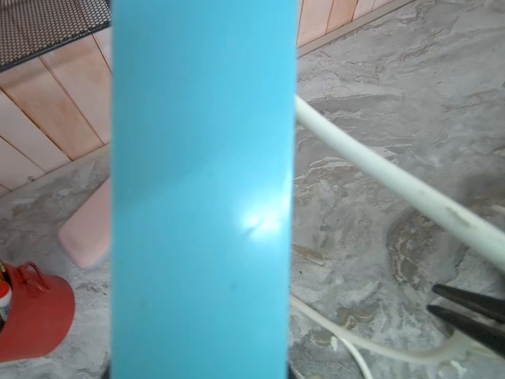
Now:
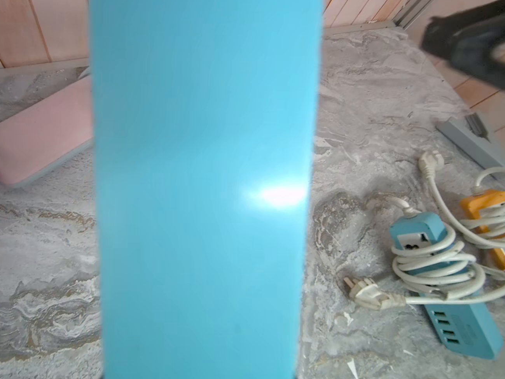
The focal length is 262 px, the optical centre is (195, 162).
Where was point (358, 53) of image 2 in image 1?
[413, 30]
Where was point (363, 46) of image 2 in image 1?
[418, 19]
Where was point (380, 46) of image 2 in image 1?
[442, 10]
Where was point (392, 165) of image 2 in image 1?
[490, 157]
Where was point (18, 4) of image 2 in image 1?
[69, 115]
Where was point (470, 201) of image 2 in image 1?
out of view
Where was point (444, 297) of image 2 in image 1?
out of view
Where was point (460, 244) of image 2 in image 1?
out of view
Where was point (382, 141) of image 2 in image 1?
[468, 129]
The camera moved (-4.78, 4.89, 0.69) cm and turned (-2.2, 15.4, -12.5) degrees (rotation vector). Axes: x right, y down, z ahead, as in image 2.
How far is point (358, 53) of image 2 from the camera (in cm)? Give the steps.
In image 1: (413, 30)
Lens distortion: small, but non-square pixels can throw off triangulation
Depth ≈ 56.0 cm
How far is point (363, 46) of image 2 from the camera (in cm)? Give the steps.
In image 1: (418, 19)
Lens distortion: small, but non-square pixels can throw off triangulation
Depth ≈ 57.4 cm
